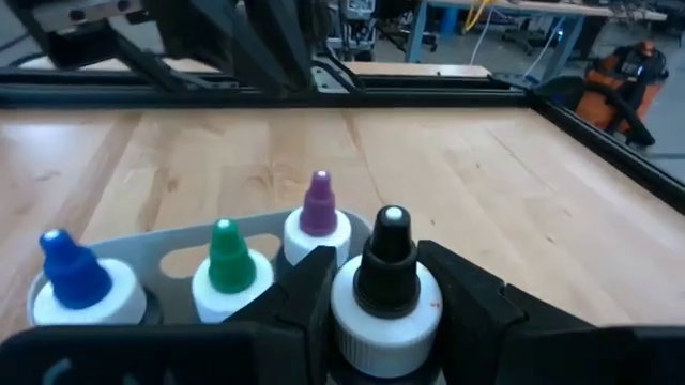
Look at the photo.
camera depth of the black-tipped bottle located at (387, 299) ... 7cm.
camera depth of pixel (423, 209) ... 31cm.
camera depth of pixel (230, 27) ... 16cm.
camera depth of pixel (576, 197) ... 35cm.
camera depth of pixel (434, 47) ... 330cm.
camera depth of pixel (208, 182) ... 31cm.
